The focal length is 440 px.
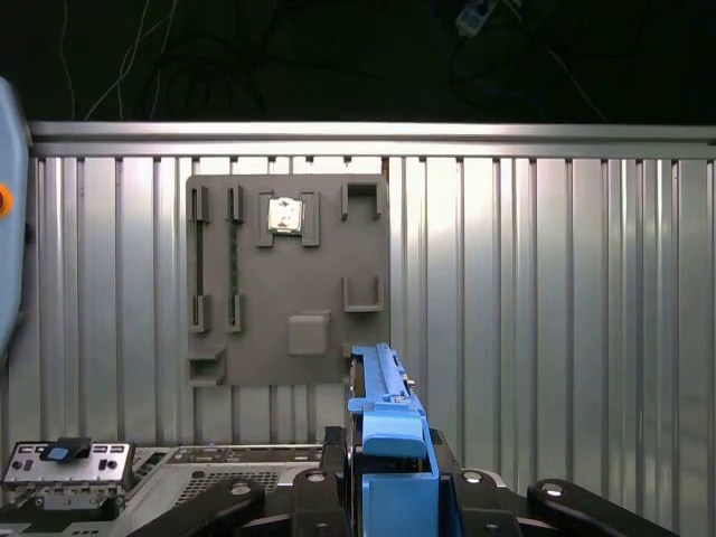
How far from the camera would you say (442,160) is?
1.529ft

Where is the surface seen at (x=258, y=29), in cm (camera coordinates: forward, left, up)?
(125.6, 28.3, 70.1)

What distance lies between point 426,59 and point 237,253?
42.22 inches

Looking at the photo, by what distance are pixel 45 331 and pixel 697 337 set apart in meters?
0.693

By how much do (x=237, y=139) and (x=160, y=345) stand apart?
0.229 m

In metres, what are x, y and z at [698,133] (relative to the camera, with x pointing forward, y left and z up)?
(0.474, -0.369, 0.152)

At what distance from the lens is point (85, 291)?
17.88 inches

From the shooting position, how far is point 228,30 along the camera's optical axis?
4.114 ft

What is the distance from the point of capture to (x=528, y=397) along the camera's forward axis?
469 mm

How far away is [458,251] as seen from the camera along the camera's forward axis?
466 mm

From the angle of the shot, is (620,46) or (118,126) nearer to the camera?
(118,126)

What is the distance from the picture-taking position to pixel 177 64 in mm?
1253

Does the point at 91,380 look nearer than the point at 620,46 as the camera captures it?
Yes

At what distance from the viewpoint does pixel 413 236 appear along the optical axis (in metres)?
0.465

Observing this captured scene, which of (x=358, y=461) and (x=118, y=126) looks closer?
(x=358, y=461)

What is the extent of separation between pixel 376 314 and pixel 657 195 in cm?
33.2

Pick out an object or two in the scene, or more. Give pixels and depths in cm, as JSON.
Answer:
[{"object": "grey fixture plate", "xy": [285, 281], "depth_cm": 45.2}, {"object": "disk", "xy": [386, 404], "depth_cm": 13.9}]

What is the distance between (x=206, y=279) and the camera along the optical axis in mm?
449
